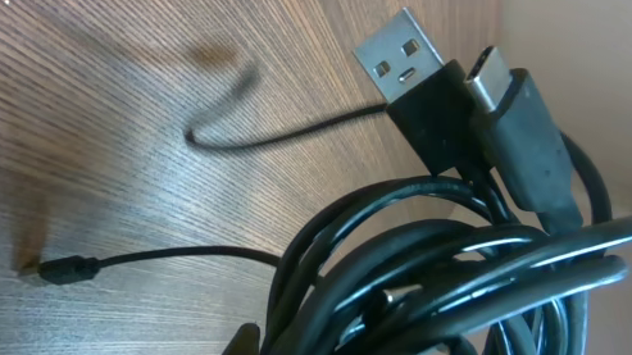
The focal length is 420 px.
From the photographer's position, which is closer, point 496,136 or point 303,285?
point 303,285

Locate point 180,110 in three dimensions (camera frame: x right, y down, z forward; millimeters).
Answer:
(-66, -32, 199)

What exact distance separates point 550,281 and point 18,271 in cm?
19.2

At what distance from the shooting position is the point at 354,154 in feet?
1.260

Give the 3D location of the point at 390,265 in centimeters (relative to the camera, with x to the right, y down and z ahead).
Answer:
(1.7, 2.0, 9.5)

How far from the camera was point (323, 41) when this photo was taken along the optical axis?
0.271 metres

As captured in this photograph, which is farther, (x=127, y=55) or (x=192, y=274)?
(x=192, y=274)

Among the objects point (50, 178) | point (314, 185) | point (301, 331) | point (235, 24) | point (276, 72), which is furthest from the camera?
point (314, 185)

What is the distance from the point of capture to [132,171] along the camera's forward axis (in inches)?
7.54

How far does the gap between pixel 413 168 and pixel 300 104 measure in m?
0.303

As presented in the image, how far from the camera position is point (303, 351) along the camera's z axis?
7.9 centimetres

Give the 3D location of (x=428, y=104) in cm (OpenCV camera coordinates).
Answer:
(3.6, -2.3, 13.9)

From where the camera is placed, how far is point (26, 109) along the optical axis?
142mm

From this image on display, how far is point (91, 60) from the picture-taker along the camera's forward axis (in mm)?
155

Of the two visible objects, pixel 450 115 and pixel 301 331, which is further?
pixel 450 115

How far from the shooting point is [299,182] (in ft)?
1.067

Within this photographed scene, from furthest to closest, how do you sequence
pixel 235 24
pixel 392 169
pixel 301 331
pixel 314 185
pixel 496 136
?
pixel 392 169 > pixel 314 185 > pixel 235 24 > pixel 496 136 > pixel 301 331

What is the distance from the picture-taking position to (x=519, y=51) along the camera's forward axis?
0.605 metres

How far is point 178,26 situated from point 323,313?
0.483ft

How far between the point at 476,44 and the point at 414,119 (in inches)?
17.43

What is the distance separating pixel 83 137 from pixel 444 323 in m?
0.152

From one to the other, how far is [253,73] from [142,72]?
70 mm

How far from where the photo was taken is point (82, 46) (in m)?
0.150
